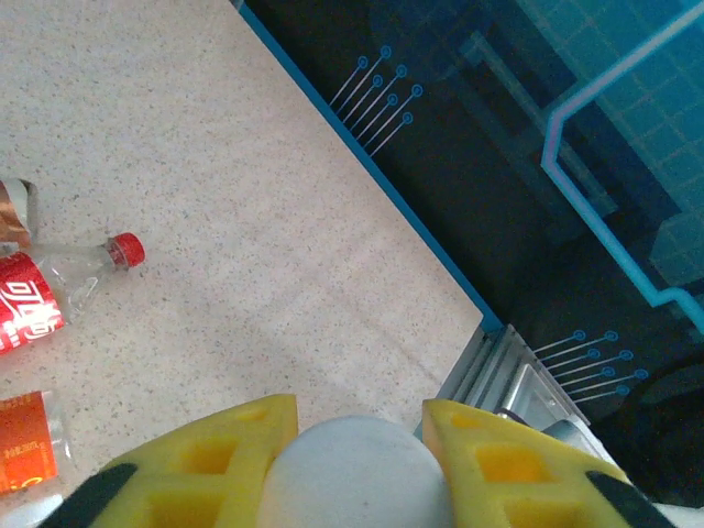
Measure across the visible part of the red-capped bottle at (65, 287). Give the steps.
Real size ≈ 5.9 cm
Edge pixels: (47, 245), (78, 316)
Size in the image = √((78 - 47)² + (316 - 245)²) = 77 px
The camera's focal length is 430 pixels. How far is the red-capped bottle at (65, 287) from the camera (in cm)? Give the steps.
Depth = focal length · real size / size in the image = 430 · 5.9 / 77 = 32.9 cm
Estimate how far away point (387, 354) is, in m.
0.537
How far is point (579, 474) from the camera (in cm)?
6.0
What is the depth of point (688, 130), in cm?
47.6
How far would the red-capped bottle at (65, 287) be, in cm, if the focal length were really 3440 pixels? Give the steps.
Depth = focal length · real size / size in the image = 3440 · 5.9 / 77 = 263.6 cm
